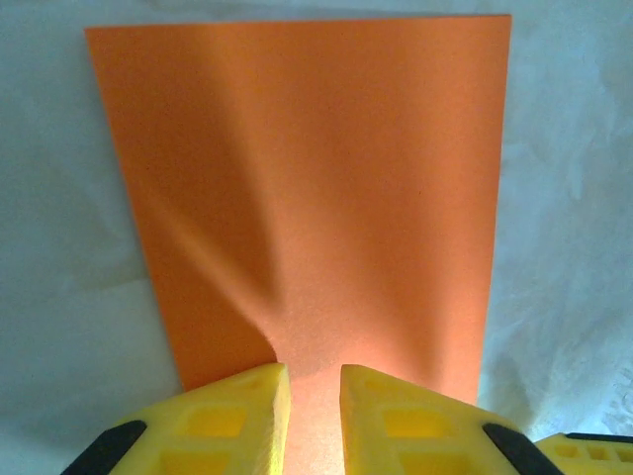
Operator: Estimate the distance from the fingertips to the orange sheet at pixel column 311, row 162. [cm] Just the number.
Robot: 5.2
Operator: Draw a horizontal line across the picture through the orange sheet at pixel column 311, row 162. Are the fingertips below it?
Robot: yes
